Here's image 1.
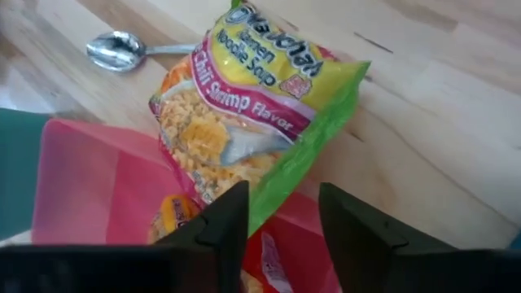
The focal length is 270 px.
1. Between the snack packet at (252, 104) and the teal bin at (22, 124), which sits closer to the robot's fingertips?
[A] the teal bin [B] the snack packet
[B]
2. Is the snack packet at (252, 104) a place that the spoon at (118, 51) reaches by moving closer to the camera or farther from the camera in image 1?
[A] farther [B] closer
[B]
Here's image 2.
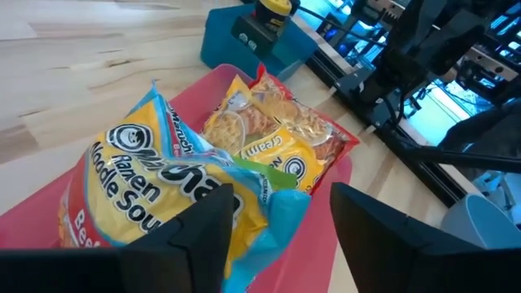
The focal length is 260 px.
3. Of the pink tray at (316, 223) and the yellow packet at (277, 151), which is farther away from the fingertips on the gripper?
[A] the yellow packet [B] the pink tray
[B]
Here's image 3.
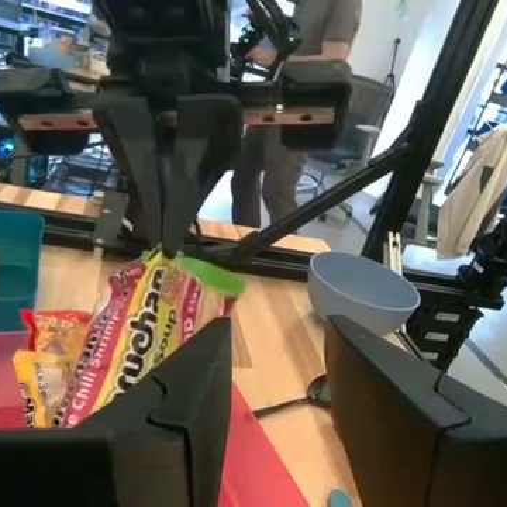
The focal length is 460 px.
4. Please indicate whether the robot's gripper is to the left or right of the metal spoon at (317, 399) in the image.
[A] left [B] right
[A]
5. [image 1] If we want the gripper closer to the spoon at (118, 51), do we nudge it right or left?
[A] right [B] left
[B]
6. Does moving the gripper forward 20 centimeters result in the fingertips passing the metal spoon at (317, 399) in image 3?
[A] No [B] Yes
[A]
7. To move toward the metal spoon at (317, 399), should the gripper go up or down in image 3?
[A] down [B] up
[A]
